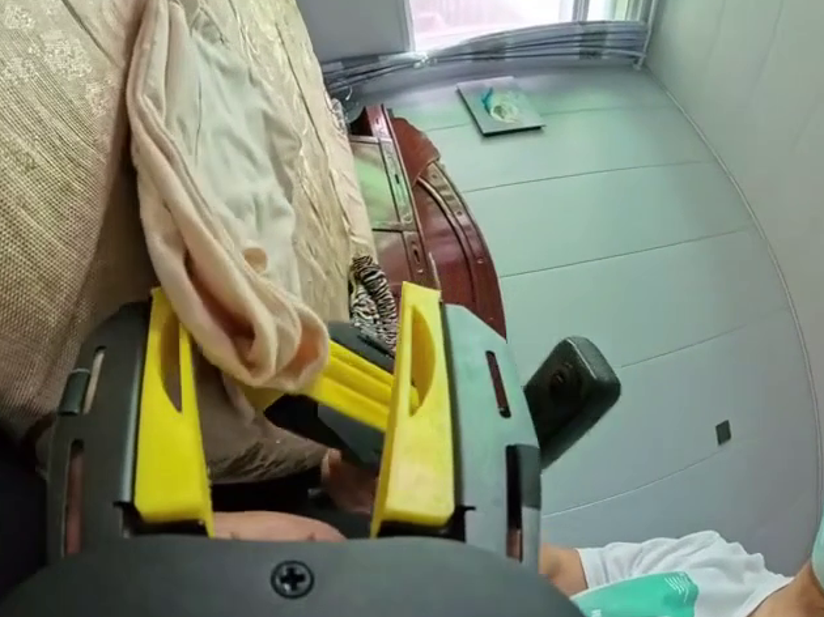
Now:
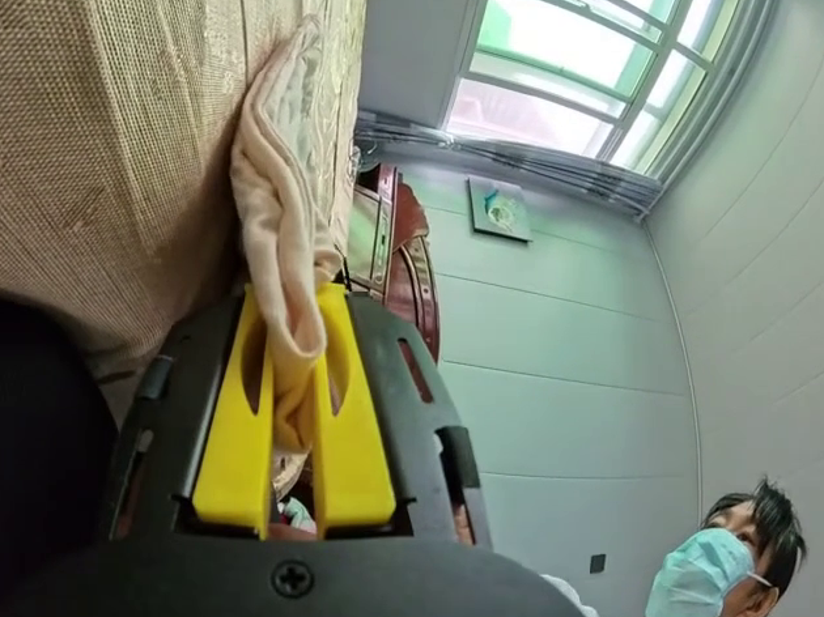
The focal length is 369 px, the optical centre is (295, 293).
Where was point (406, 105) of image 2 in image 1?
[367, 41]
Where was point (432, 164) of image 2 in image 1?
[416, 87]
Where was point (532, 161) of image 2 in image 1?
[513, 46]
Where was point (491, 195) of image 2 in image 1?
[486, 95]
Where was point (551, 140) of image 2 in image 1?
[522, 19]
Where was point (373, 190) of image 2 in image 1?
[368, 134]
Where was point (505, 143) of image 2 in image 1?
[479, 39]
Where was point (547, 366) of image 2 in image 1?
[608, 245]
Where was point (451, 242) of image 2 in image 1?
[466, 156]
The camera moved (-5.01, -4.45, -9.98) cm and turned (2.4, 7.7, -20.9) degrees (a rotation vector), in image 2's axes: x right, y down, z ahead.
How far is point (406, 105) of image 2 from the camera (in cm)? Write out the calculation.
Match in image 1: (367, 41)
Lens distortion: too large to triangulate
Depth ≈ 280.4 cm
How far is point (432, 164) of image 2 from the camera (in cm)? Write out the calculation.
Match in image 1: (416, 87)
Lens distortion: too large to triangulate
Depth ≈ 313.5 cm
